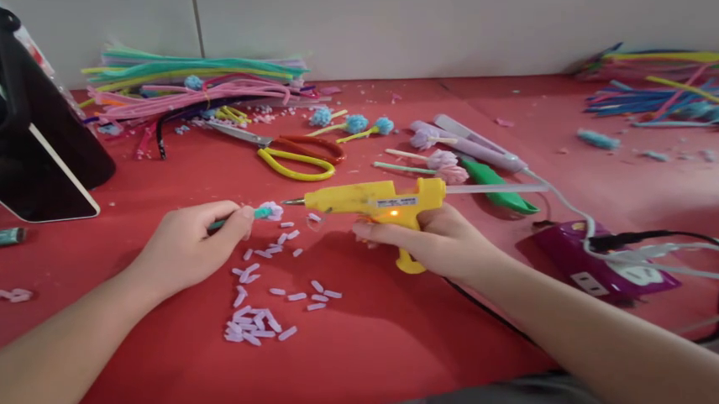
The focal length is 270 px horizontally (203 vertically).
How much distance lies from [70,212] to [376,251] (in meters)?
0.322

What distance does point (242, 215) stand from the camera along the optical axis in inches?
8.30

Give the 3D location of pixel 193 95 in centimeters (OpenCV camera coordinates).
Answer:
(-22.0, -19.4, 35.1)

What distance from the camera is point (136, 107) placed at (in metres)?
0.307

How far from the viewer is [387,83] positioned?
23.77 inches

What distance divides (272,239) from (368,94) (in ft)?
1.398

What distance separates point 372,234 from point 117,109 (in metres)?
0.372

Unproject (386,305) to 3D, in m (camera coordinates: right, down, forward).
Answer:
(0.024, 0.122, 0.247)

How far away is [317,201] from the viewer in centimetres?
23.4

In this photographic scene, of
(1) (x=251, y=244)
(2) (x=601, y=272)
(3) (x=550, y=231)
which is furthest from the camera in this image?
(3) (x=550, y=231)

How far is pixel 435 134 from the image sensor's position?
0.447m

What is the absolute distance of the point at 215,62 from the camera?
1.279 feet

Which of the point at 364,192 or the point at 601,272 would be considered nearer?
the point at 364,192

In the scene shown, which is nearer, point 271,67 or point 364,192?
point 364,192

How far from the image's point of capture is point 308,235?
281mm

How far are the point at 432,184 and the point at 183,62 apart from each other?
0.415 metres

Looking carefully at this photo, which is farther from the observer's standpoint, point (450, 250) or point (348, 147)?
point (348, 147)

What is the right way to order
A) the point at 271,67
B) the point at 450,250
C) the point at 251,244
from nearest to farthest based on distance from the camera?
the point at 450,250, the point at 251,244, the point at 271,67

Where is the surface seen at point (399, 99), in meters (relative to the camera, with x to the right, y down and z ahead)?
(0.057, -0.229, 0.562)

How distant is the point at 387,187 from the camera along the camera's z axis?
23.1 centimetres

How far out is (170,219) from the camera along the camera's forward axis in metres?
0.176

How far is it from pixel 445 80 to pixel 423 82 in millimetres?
47

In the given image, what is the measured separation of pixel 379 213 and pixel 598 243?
0.768ft
